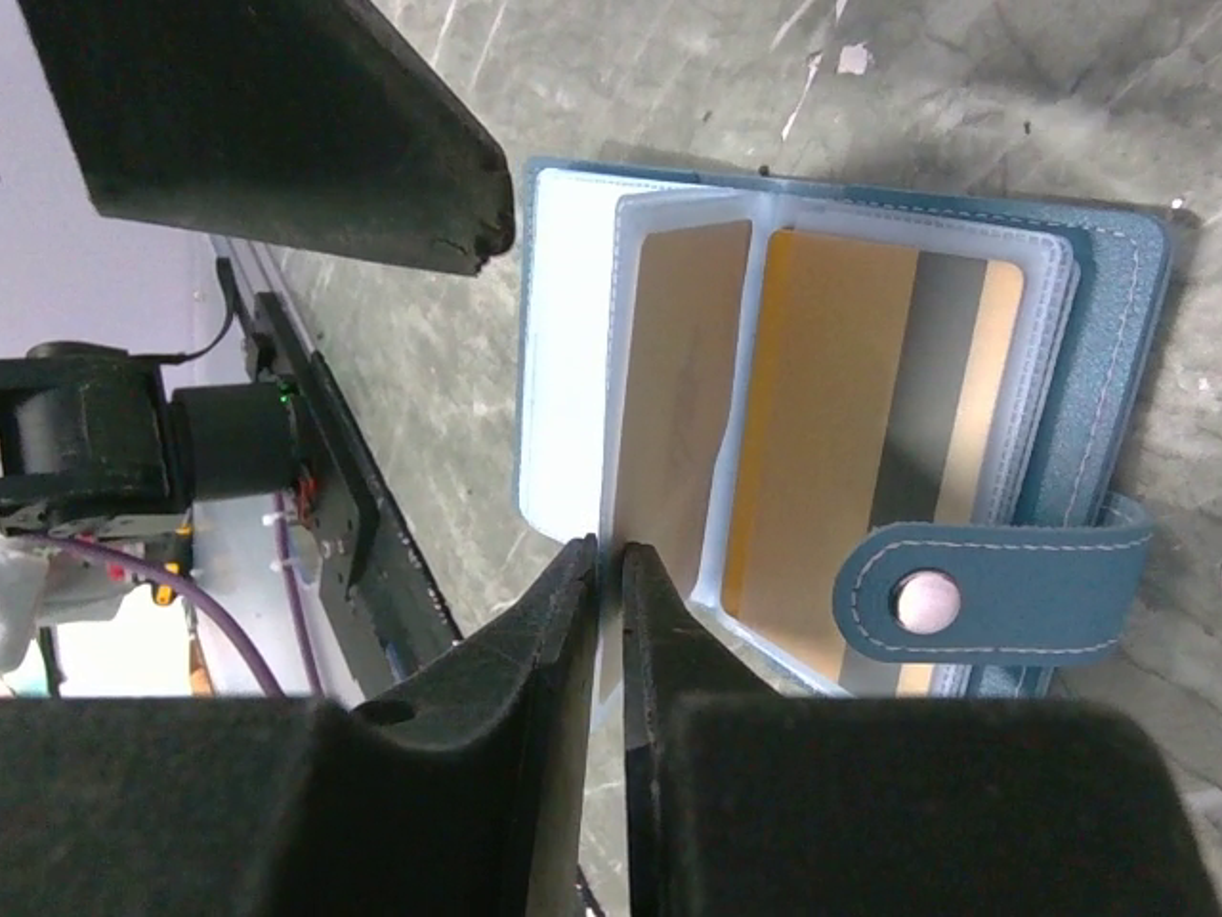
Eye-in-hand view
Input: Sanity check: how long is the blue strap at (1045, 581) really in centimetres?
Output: 4.7 centimeters
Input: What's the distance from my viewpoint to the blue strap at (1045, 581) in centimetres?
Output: 12.0 centimeters
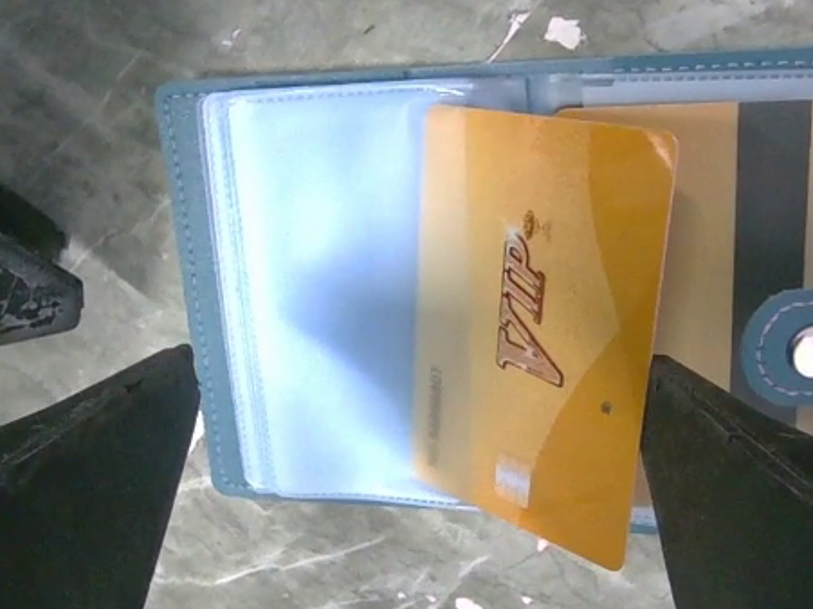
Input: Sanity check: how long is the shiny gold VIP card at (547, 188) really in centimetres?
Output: 8.4 centimeters
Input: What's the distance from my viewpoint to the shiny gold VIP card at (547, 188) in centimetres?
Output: 14.6 centimeters
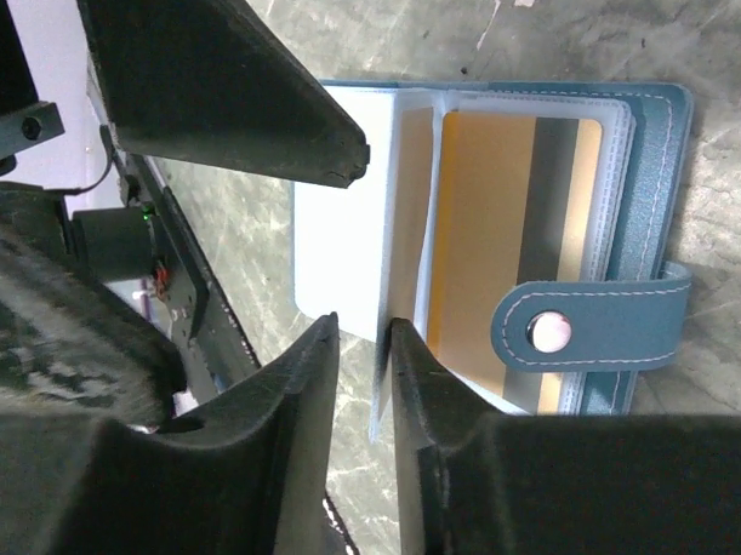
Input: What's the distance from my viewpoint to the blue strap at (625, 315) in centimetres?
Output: 12.2 centimeters
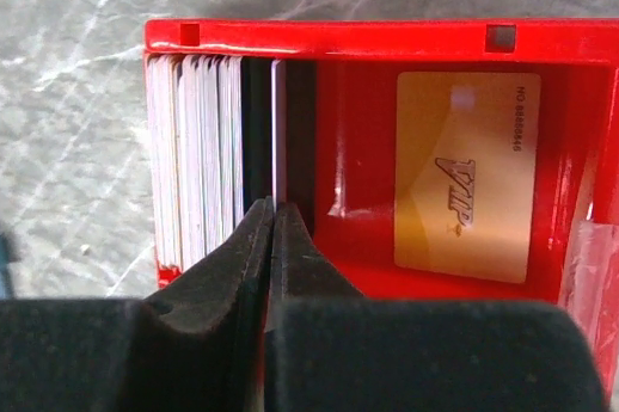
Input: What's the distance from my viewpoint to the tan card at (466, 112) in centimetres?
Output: 19.0 centimeters
